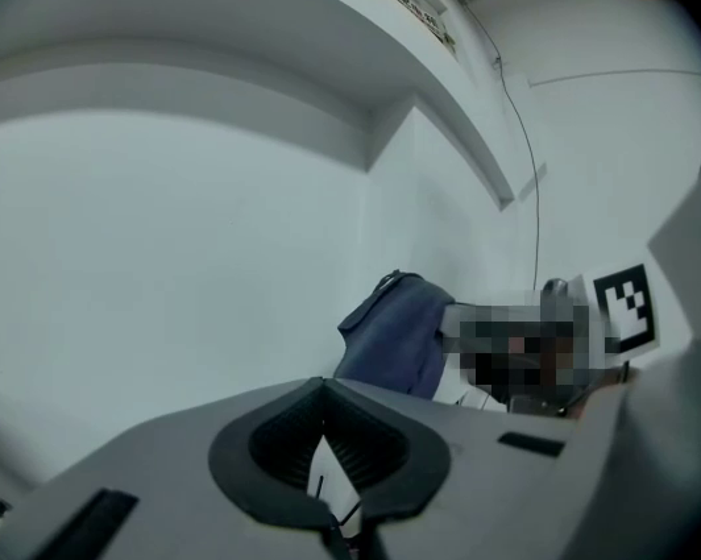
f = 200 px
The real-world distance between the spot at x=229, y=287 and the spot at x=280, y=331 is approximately 88 millimeters.
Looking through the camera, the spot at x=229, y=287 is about 206 millimeters away.
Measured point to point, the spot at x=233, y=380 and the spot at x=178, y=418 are 215 millimeters apart.
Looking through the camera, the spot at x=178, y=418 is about 46 millimeters away.
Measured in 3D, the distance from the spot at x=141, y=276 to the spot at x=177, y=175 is 118 millimeters.
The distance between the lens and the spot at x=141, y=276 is 146 millimeters.
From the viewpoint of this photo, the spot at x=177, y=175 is 153 millimeters away.
